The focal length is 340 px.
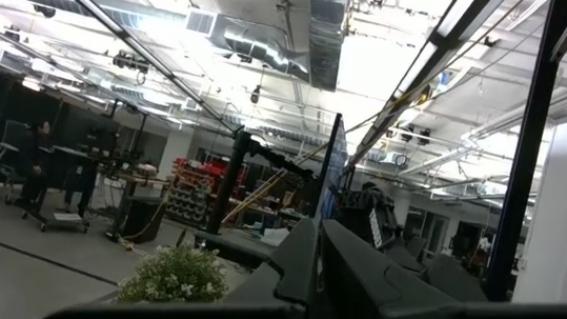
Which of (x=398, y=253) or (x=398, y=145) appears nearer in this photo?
(x=398, y=253)

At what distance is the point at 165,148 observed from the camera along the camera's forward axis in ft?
16.819

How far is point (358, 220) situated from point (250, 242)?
0.666m

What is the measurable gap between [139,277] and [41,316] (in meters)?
2.158

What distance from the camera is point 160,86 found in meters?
5.187

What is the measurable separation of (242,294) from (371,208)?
0.609 metres

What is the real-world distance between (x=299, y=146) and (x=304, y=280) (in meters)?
5.054

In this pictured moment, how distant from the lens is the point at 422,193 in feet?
16.054

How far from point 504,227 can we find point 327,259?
2.609 ft

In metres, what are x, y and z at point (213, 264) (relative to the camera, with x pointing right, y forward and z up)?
(-0.129, 0.617, -0.193)

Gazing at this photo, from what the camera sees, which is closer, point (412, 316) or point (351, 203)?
point (412, 316)

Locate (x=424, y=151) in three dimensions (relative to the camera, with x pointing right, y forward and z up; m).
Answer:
(2.027, 4.864, 0.118)

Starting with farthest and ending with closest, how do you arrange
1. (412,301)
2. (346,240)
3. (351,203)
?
1. (351,203)
2. (346,240)
3. (412,301)

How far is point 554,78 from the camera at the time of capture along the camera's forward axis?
772 mm

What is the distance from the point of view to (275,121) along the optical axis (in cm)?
516.5

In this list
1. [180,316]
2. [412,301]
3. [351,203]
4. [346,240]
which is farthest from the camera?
[351,203]

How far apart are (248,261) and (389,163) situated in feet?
13.851

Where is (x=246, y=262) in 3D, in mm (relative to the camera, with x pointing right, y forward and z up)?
(-123, 1132, -347)

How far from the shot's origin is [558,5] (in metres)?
0.802

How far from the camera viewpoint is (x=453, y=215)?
4.744 metres

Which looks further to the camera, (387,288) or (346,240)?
(346,240)

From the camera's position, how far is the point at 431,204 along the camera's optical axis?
482.9 cm

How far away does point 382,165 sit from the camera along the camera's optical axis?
5.028 m
